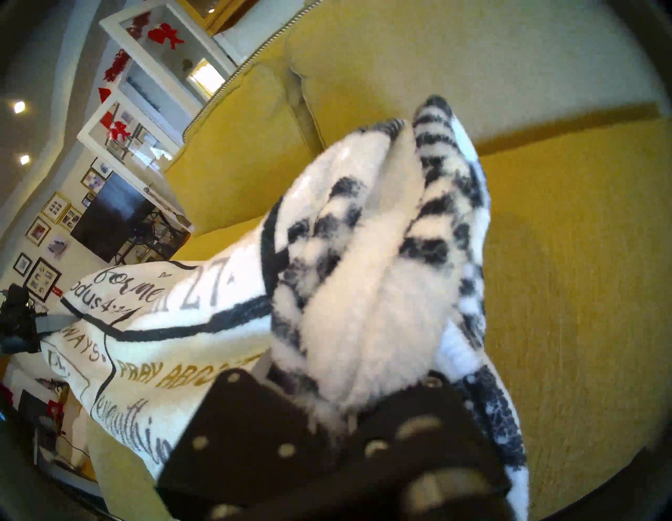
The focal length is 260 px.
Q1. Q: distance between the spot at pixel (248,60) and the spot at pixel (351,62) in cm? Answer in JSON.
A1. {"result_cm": 46.9}

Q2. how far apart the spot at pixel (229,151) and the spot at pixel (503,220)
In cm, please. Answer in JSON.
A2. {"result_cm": 57.4}

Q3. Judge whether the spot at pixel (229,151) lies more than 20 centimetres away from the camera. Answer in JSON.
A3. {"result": true}

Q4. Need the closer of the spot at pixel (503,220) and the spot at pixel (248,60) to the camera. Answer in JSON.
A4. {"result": "spot at pixel (503,220)"}

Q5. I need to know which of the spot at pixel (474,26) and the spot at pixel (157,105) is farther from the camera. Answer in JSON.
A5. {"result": "spot at pixel (157,105)"}

